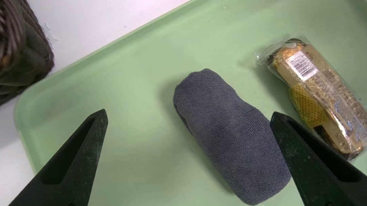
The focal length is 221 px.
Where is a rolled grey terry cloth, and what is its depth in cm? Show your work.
Pixel: (229, 136)
Endpoints: (190, 73), (278, 192)
Size in the image = √((278 − 190)² + (192 − 73)²) = 148 px
True size ≈ 12.0 cm
Depth = focal length × true size / size in the image = 221 × 12.0 / 148 = 17.9 cm
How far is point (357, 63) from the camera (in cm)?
22.0
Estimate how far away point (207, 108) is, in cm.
18.0
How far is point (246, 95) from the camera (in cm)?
22.9
